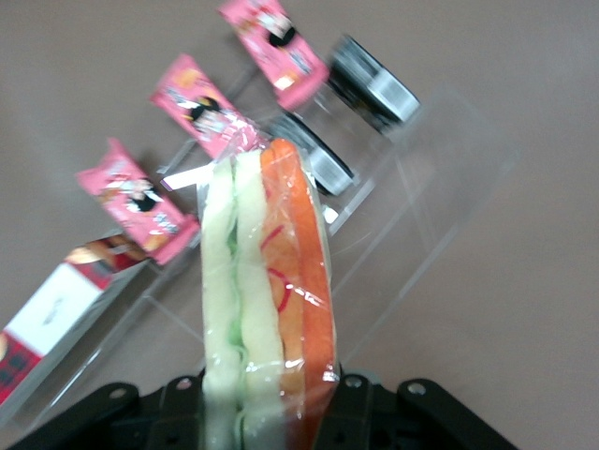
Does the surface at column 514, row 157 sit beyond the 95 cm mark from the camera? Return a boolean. False
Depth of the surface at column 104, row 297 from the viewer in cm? 32.3 cm.
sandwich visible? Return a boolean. True
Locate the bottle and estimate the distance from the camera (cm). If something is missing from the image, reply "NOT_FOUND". NOT_FOUND
